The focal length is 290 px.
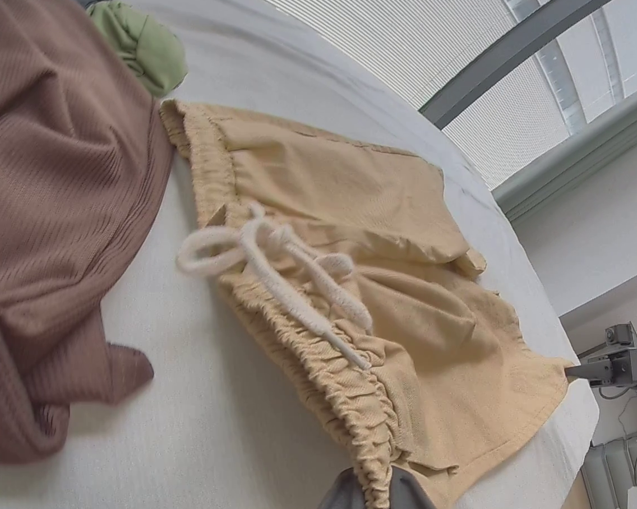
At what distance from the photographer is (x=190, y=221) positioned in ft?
0.627

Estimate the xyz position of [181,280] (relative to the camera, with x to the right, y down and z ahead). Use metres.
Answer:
(-0.079, 0.012, 0.164)

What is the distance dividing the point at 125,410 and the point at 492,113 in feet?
5.859

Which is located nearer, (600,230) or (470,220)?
(470,220)

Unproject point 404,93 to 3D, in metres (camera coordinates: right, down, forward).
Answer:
(0.390, -0.814, 1.346)

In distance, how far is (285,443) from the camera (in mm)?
133

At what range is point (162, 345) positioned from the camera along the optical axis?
135 mm

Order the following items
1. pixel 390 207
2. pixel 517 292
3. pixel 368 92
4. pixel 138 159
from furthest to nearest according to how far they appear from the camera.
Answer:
pixel 368 92 > pixel 517 292 > pixel 390 207 > pixel 138 159

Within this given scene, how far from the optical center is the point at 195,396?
12.7 centimetres

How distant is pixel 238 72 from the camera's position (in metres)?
0.357

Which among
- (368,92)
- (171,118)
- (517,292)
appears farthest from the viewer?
(368,92)

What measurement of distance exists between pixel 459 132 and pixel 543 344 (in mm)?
1290

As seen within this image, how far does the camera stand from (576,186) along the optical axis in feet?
4.889

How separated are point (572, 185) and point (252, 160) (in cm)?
215.5

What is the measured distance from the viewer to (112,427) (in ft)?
0.320

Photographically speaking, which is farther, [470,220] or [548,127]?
[548,127]

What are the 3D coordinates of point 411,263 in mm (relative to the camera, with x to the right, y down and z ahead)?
(83, 7, 253)

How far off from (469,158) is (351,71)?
1.057m

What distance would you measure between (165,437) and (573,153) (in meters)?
2.120

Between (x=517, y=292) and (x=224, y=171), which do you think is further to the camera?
(x=517, y=292)

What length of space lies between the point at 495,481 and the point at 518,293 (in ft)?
1.735

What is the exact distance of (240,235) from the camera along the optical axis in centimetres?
13.7

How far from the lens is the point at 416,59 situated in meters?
1.209
